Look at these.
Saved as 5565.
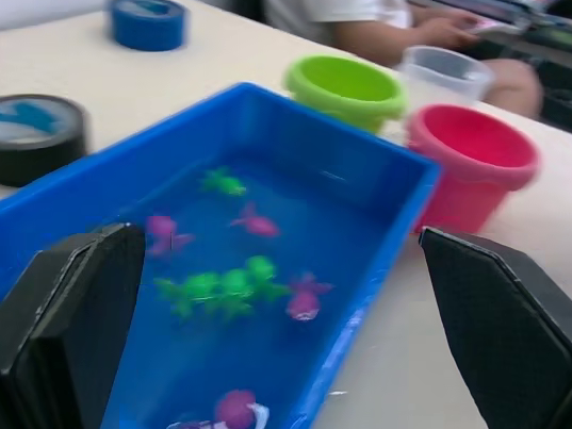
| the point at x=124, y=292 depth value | 8.6 cm |
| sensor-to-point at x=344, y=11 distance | 90.1 cm |
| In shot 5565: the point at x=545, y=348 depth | 6.3 cm |
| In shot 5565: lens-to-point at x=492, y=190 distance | 34.6 cm |
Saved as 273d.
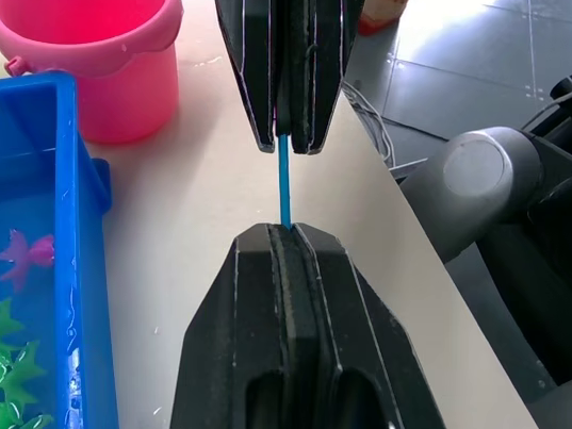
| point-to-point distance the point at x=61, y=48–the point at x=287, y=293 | 21.3 cm |
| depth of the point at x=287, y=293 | 6.5 cm |
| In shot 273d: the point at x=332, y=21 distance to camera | 10.0 cm |
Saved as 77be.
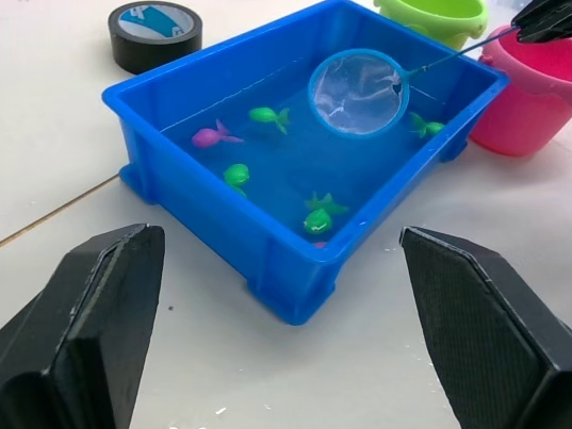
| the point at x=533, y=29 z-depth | 28.4 cm |
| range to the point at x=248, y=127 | 36.6 cm |
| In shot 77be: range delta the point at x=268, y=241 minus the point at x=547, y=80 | -13.7 cm |
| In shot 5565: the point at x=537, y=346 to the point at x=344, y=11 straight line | 95.8 cm |
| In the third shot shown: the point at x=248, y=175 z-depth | 32.4 cm |
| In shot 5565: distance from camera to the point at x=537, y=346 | 6.4 cm |
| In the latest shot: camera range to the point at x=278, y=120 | 38.2 cm |
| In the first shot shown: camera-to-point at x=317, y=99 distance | 38.3 cm |
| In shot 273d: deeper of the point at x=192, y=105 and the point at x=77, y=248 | the point at x=192, y=105 |
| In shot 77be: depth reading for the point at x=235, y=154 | 34.0 cm |
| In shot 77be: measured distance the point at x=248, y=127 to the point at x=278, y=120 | 3.2 cm |
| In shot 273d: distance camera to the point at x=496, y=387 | 23.9 cm |
